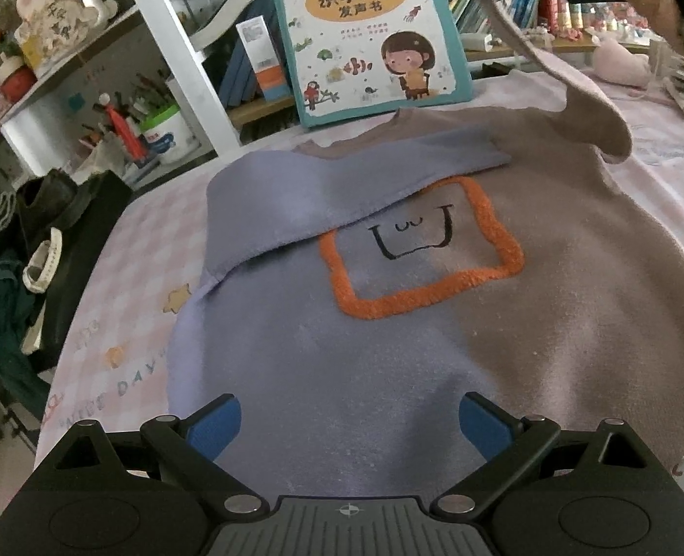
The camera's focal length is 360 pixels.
Input: Need depth of pixel (448, 342) from the camera.
A. 19.9 cm
B. 29.3 cm
Output: A. 19.9 cm
Input: Compare the depth of pixel (48, 223) and pixel (106, 176). Which is farther?
A. pixel (106, 176)
B. pixel (48, 223)
Output: A. pixel (106, 176)
Input: Which is more close to camera, pixel (208, 347) or pixel (303, 22)?
A. pixel (303, 22)
B. pixel (208, 347)
Output: B. pixel (208, 347)
Input: Estimate depth: pixel (369, 265).
A. 26.1 cm
B. 13.8 cm
Output: A. 26.1 cm
Input: Give me the range from the camera to pixel (592, 236).
A. 21.7 cm
B. 34.7 cm
Output: A. 21.7 cm
Input: Please give distance of pixel (208, 347) from pixel (448, 342).
A. 7.0 cm
B. 26.4 cm
C. 10.9 cm
D. 17.0 cm
Output: D. 17.0 cm
Input: In three-dimensional space, how far apart are pixel (48, 223) and pixel (369, 265)?
A. 75.8 cm
B. 51.5 cm
Output: B. 51.5 cm
Input: How much is the distance from pixel (106, 176) to pixel (303, 22)?
A. 19.7 cm
B. 28.5 cm
C. 41.2 cm
D. 13.6 cm
Output: C. 41.2 cm
